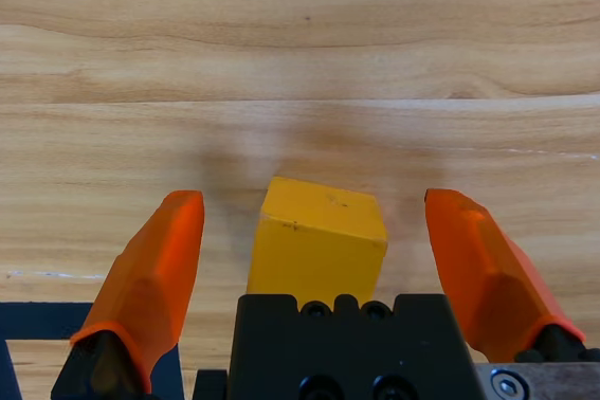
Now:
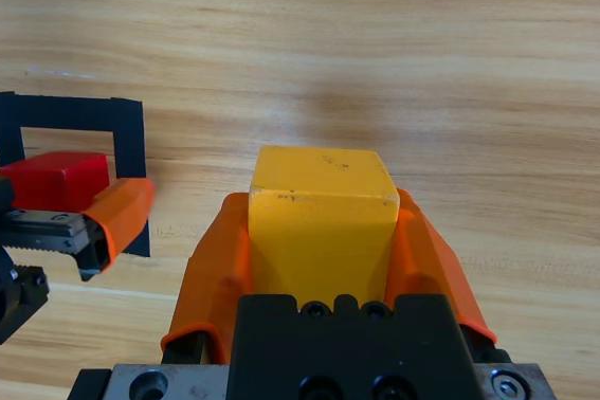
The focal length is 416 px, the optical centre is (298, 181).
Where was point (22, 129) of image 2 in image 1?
[8, 342]
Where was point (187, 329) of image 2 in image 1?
on the gripper
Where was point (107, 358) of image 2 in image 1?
out of view
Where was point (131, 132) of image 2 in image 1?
hidden
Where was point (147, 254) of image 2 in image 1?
out of view
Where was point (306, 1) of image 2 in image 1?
[397, 175]
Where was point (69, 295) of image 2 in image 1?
out of view
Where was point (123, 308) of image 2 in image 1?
out of view
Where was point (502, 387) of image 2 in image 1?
on the gripper
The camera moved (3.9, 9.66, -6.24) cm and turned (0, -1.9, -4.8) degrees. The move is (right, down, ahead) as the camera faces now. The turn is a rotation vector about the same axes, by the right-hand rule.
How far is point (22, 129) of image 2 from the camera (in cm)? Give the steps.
Match in image 1: (8, 342)
Lens distortion: small
With the camera's turn undone = (8, 342) rotated by (0, 1.9, 4.8) degrees = (16, 315)
Shift in y = 315 - 129 = 186 px
Pixels from centre = 315 - 181 = 134 px
Depth = (focal length · move down - pixels from centre · move ahead) / shift = (416 · 9.66 - 134 · (-6.24)) / 186 = (4018.56 - (-836.16)) / 186 = 4854.72 / 186 = 26.1 cm
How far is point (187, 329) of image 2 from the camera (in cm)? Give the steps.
Match in image 1: it moves with the camera, so can't triangulate
Depth by eye ≈ 8.9 cm
